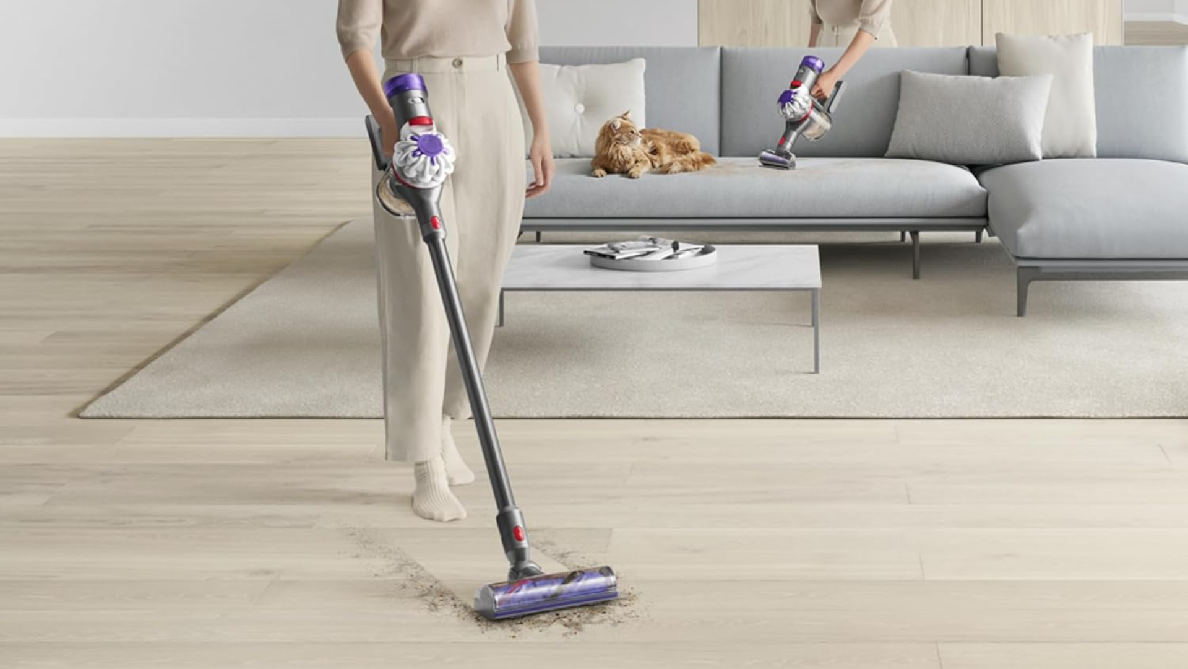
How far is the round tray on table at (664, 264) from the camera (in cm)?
393.0
